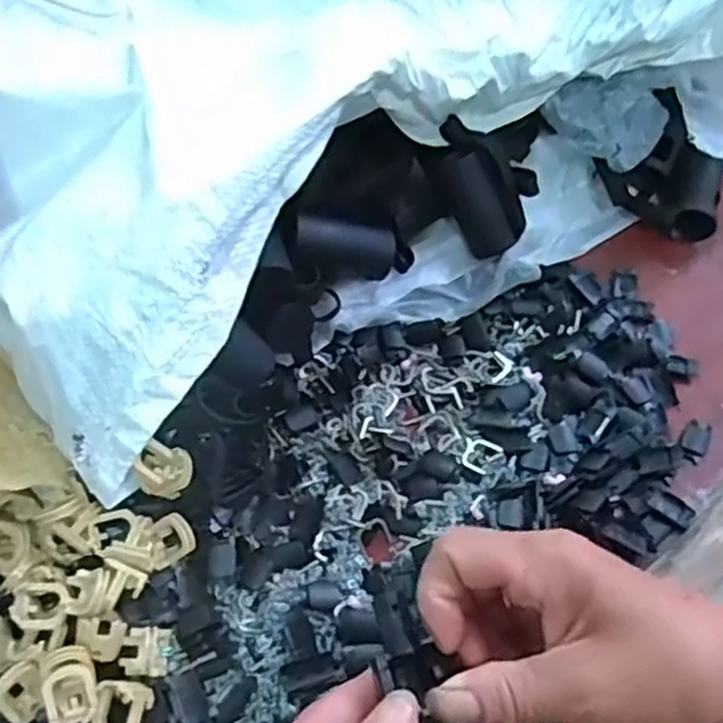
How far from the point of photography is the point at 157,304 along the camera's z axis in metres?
0.33

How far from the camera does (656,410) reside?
0.42 metres

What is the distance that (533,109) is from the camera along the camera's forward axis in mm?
462

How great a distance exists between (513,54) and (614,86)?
87 millimetres

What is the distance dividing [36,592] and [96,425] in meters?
0.09

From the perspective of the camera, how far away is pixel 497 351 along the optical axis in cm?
44.0

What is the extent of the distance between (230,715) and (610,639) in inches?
7.45

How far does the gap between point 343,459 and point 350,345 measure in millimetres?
74

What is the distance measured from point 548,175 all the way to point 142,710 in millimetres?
390

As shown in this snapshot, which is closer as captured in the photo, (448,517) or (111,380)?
(111,380)

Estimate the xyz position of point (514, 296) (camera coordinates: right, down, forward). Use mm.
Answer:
(90, -38, 452)

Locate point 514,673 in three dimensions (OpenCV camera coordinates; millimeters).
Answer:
(50, 102, 248)

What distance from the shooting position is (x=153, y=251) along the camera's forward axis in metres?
0.33

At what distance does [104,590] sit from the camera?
0.35 meters

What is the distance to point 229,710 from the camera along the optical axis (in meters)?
0.35

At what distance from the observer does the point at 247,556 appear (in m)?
0.38

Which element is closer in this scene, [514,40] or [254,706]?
[254,706]

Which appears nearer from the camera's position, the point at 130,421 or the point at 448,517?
the point at 130,421

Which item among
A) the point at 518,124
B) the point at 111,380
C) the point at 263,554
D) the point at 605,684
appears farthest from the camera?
the point at 518,124

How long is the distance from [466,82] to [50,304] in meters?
0.24

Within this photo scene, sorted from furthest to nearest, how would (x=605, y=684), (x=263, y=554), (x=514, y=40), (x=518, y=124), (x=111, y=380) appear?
1. (x=518, y=124)
2. (x=514, y=40)
3. (x=263, y=554)
4. (x=111, y=380)
5. (x=605, y=684)

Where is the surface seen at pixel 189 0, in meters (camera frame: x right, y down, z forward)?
(-0.097, -0.204, 0.435)

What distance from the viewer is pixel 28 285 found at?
0.35 m
